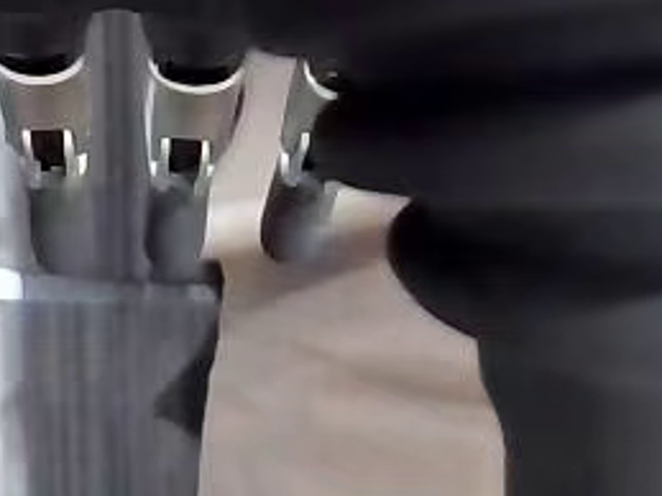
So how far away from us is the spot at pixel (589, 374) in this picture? approximately 6.9 cm
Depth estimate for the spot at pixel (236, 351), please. approximately 59.4 cm
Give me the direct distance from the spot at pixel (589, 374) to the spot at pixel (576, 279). approximately 0.9 cm
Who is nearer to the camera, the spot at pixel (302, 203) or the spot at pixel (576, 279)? the spot at pixel (576, 279)
